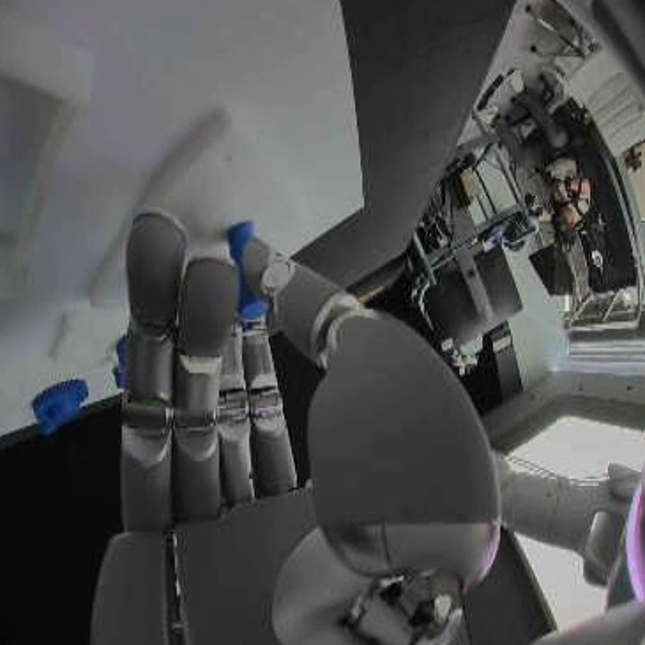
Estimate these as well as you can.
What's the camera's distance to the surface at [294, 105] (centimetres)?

8.3

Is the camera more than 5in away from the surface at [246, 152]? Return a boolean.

False

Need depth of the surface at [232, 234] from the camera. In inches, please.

4.9

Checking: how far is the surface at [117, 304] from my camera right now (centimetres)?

11.1

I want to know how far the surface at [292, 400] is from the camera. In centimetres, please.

171.7

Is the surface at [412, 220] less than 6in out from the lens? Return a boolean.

False

